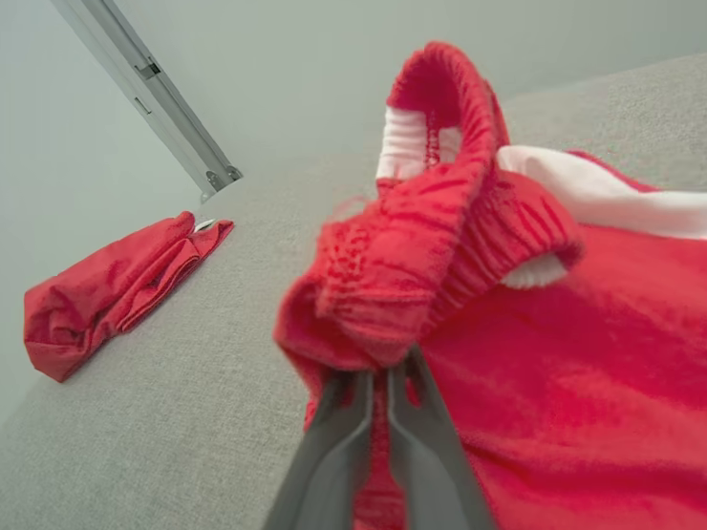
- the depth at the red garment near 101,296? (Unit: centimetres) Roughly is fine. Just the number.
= 40
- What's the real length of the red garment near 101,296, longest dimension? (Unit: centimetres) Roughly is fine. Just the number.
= 18
